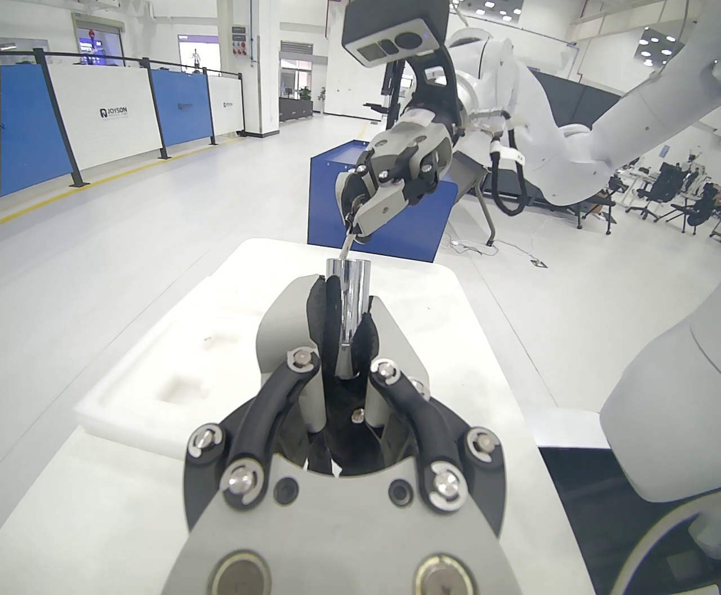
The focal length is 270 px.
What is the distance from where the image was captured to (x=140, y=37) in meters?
4.199

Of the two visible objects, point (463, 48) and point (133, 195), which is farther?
point (133, 195)

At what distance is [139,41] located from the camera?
13.834 feet

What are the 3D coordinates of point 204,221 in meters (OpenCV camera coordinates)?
(-1.171, -0.677, 2.213)

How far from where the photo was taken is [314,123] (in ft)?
22.166

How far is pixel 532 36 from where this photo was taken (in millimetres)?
5013

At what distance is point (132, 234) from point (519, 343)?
2.706m

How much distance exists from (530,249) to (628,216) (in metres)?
4.026

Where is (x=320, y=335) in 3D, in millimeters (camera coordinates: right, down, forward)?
(-10, 14, 114)

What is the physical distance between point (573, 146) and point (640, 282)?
330.3 centimetres

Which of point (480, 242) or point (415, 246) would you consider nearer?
point (415, 246)

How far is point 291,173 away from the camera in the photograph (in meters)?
3.691

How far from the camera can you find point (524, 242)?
280.2 centimetres

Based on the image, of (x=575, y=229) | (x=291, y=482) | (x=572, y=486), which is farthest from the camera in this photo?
(x=575, y=229)

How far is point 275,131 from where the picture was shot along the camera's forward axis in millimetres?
6124

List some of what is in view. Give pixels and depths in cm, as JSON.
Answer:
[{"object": "lock", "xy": [350, 287], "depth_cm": 12.0}]

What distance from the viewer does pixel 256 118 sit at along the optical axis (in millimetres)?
5419

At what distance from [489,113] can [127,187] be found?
11.581 ft
